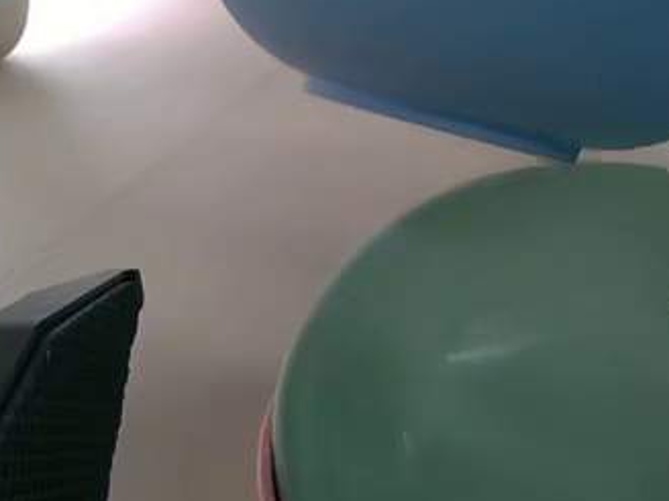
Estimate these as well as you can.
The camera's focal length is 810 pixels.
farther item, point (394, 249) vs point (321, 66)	Point (394, 249).
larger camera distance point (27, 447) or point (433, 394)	Point (433, 394).
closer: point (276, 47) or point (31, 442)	Point (31, 442).
